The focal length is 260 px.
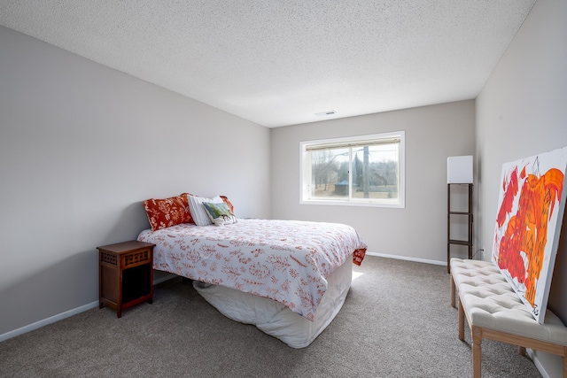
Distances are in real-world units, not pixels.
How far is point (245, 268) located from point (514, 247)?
6.60 feet

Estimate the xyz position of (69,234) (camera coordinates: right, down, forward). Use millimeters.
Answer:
(-2053, 434, 2465)

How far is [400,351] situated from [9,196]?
131 inches

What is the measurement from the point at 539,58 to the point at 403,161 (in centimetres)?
255

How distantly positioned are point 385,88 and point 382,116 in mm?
1151

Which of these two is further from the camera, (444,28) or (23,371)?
(444,28)

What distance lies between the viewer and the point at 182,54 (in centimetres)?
253

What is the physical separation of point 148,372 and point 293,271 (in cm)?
116

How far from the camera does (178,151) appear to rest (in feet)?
11.6

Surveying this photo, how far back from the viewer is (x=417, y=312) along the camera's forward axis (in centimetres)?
248

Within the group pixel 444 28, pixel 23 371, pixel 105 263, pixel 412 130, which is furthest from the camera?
pixel 412 130

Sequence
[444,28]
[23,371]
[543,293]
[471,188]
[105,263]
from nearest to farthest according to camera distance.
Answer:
[543,293] → [23,371] → [444,28] → [105,263] → [471,188]

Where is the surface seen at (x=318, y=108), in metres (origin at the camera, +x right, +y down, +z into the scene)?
(0.57, -1.31, 4.18)

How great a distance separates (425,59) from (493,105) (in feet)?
3.21

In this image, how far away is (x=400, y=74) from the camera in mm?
2949

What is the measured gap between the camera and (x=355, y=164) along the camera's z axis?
4.85 metres

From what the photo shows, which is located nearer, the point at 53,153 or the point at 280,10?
the point at 280,10

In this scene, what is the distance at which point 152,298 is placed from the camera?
272 cm

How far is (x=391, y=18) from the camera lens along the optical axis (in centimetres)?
198

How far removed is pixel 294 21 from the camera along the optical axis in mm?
2027

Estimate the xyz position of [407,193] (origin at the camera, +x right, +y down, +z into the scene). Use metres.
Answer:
(2.05, 0.07, 4.24)

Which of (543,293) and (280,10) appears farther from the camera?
(280,10)

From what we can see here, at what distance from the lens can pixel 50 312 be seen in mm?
2324
